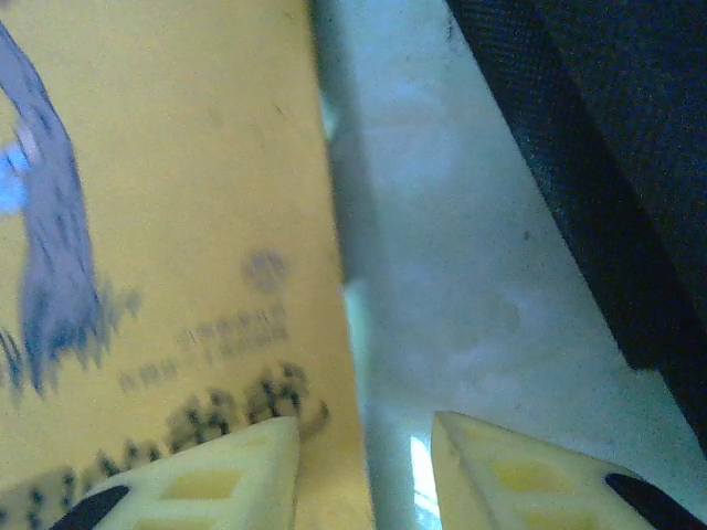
**what's the real distance the point at 505,157 to the point at 592,351**
4.6 cm

**Depth estimate for the point at 633,395, please.**
8.8 cm

**Depth of the point at 257,325 minus depth of the point at 28,330?**
2.0 cm

**Tell me how far into the scene the point at 2,294 sits, measured from the camera.**
7.9 cm

**Compute the depth of the point at 505,157 in camera coordinates.**
9.6 cm

**the depth at the point at 592,351?**
9.1 cm

**What's the camera depth reading for the point at 69,320?**
8.4 cm

